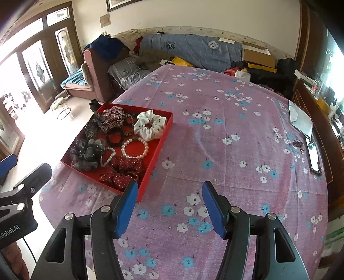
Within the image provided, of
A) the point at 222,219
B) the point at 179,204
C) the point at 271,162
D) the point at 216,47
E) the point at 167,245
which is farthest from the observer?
the point at 216,47

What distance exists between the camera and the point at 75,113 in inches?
70.18

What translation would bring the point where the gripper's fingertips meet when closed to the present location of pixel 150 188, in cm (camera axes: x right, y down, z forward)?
(-4.1, 4.4, 13.4)

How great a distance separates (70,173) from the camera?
0.278 m

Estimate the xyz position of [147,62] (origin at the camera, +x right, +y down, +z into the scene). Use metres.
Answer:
(-0.298, -1.139, 1.466)

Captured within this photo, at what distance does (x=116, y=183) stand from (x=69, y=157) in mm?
176

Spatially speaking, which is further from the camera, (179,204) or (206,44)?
(206,44)

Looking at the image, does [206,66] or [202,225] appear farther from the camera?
[206,66]

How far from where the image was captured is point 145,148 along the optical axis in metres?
0.310

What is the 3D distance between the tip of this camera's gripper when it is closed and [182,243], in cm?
15.0

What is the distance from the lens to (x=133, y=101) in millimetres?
442

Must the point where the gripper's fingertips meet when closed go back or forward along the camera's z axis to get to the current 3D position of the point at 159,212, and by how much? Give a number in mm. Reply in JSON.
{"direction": "forward", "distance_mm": 103}

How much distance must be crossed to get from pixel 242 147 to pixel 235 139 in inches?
1.23

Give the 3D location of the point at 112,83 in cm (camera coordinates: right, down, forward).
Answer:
(-80.4, -92.6, 158.5)

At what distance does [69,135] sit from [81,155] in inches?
68.59

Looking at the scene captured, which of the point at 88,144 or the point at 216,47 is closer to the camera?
the point at 88,144

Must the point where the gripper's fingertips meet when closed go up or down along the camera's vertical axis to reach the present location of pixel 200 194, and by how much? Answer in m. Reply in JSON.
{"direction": "down", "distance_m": 0.055}

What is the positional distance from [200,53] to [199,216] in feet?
5.465

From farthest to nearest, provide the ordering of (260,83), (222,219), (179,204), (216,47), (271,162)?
(216,47), (260,83), (271,162), (179,204), (222,219)

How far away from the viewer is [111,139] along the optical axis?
12.99 inches

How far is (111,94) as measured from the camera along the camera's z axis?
5.750ft

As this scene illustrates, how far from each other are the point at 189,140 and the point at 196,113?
0.117m

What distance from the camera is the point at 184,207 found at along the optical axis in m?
0.236

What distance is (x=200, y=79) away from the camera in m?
0.538

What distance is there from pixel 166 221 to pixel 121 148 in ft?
0.658

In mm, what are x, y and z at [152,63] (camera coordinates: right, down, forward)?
(-223, -1109, 1456)

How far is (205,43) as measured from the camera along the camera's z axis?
3.819 feet
